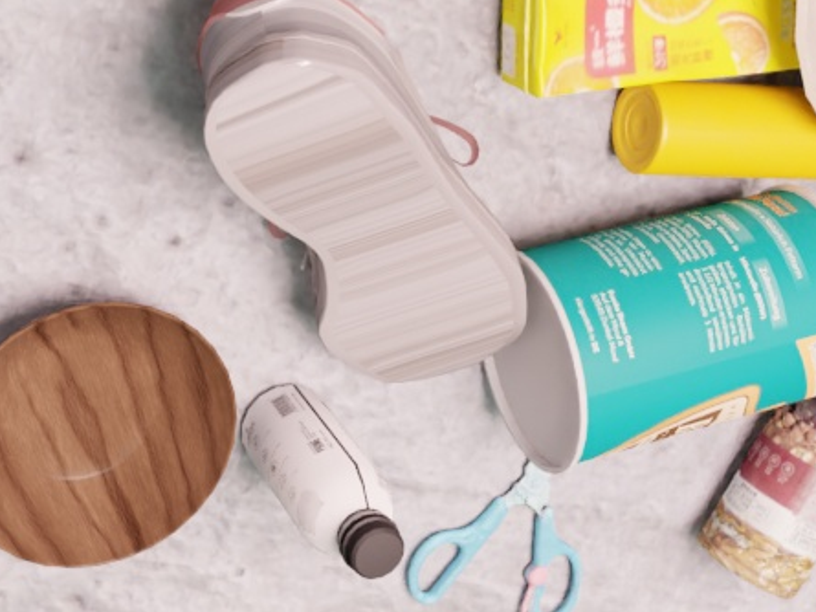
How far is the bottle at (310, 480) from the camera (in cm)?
70.0
